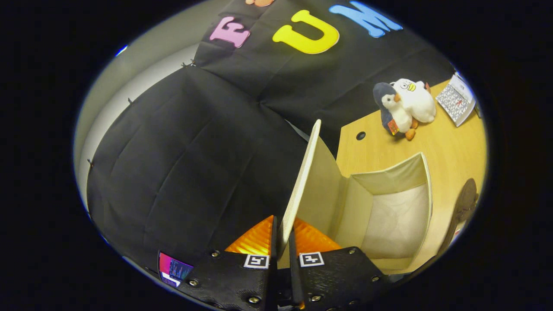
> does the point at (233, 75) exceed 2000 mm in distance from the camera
No
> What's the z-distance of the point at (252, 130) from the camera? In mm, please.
Roughly 895 mm
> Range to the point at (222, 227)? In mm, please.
Roughly 689 mm
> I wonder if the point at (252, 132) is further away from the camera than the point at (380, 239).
Yes
